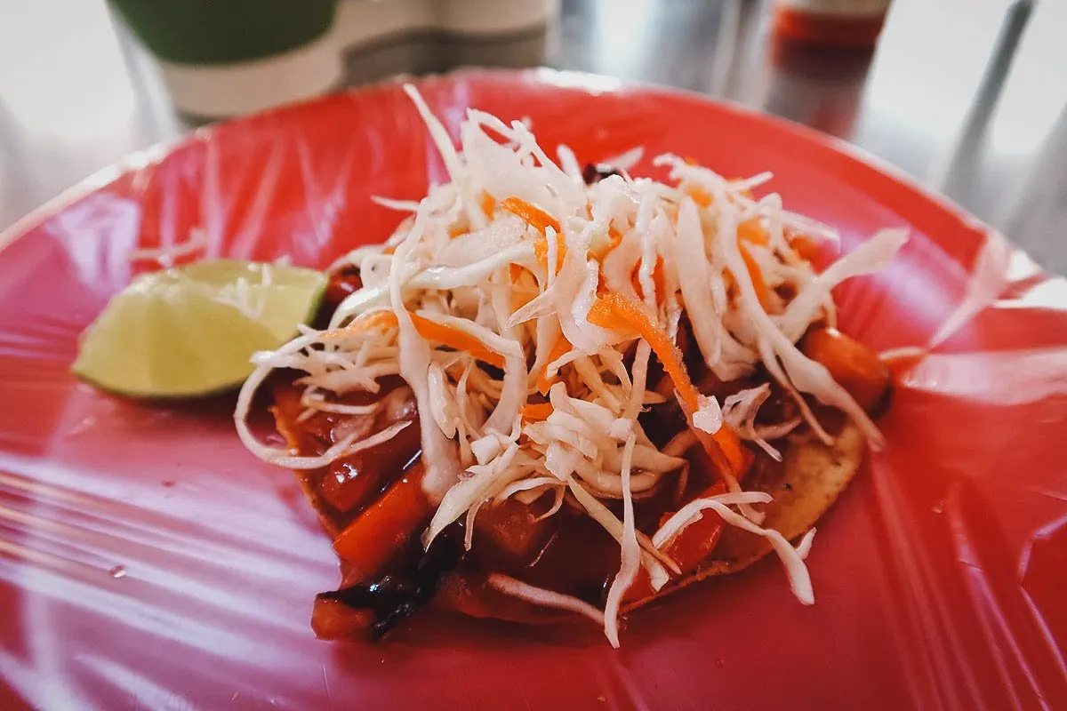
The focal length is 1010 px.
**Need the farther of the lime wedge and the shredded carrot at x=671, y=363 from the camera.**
lime wedge

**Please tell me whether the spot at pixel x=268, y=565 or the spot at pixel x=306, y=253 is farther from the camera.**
spot at pixel x=306, y=253

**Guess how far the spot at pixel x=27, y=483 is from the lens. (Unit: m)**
0.153

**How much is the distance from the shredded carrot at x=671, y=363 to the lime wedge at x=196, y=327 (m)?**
0.085

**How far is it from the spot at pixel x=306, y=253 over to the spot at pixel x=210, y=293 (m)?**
0.028

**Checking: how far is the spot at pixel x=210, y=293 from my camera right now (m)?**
0.179

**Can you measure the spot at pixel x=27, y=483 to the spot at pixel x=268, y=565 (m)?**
0.042

